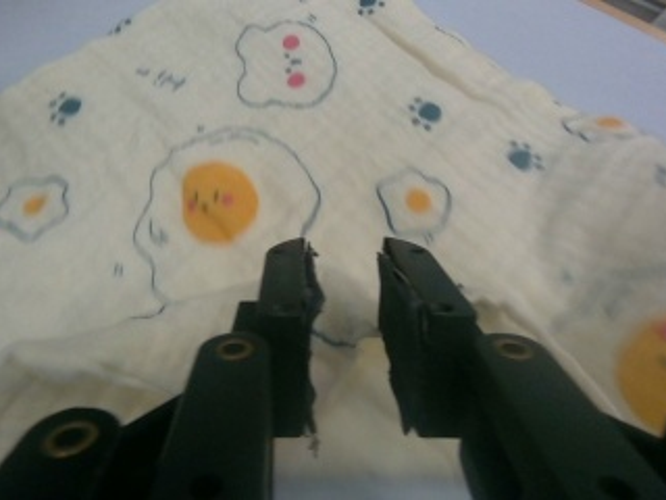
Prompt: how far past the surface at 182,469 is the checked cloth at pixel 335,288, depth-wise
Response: I can't answer that: there isn't a checked cloth in the photo.

